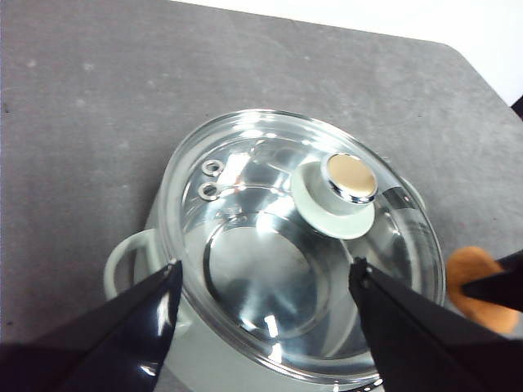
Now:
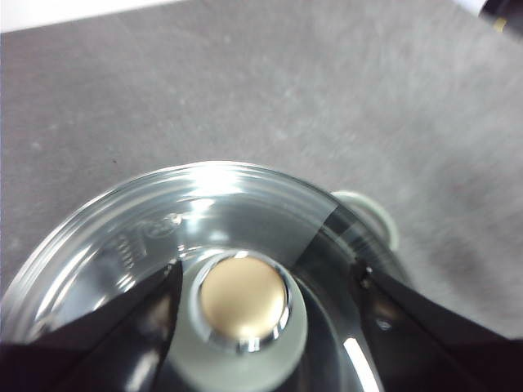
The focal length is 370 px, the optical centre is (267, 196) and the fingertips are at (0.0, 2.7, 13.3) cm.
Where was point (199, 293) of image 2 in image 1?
[327, 164]
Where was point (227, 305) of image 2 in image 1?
[344, 176]
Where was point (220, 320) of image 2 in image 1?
[339, 181]
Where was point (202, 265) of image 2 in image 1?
[325, 154]
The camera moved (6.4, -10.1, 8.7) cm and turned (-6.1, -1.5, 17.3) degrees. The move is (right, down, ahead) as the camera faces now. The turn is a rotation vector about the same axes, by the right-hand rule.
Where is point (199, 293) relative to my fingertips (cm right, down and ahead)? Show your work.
Same point in image 1: (327, 164)
Lens distortion: small
With the camera's turn undone = (327, 164) rotated by (6.1, 1.5, -17.3) degrees = (319, 106)
Shift in y = 106 - 293 = -187 px
Pixels from centre = 106 - 196 = -90 px
Depth = (focal length * move down - pixels from centre * move ahead) / shift = (370 * (-10.1) - (-90) * 8.7) / (-187) = (-3737 - (-783)) / (-187) = -2954 / (-187) = 15.8 cm
Right of the camera = (x - centre x) * depth / focal length = (199 - 267) * 15.8 / 370 = -2.9 cm
Down from the camera = (y - centre y) * depth / focal length = (293 - 196) * 15.8 / 370 = 4.1 cm
From the fingertips = (right, down, depth) - fingertips = (-2.9, 4.1, 15.8) - (0.0, 2.7, 13.3) = (-2.9, 1.4, 2.5) cm
If I closed now, would that point be between the fingertips? no
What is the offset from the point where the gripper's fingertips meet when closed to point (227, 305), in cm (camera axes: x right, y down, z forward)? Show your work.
Same point in image 1: (344, 176)
Lens distortion: small
With the camera's turn undone = (344, 176) rotated by (6.1, 1.5, -17.3) degrees = (340, 112)
Shift in y = 112 - 305 = -193 px
Pixels from centre = 112 - 196 = -84 px
Depth = (focal length * move down - pixels from centre * move ahead) / shift = (370 * (-10.1) - (-84) * 8.7) / (-193) = (-3737 - (-730.8)) / (-193) = -3006.2 / (-193) = 15.6 cm
Right of the camera = (x - centre x) * depth / focal length = (227 - 267) * 15.6 / 370 = -1.7 cm
Down from the camera = (y - centre y) * depth / focal length = (305 - 196) * 15.6 / 370 = 4.6 cm
From the fingertips = (right, down, depth) - fingertips = (-1.7, 4.6, 15.6) - (0.0, 2.7, 13.3) = (-1.7, 1.9, 2.3) cm
If I closed now, would that point be between the fingertips? no
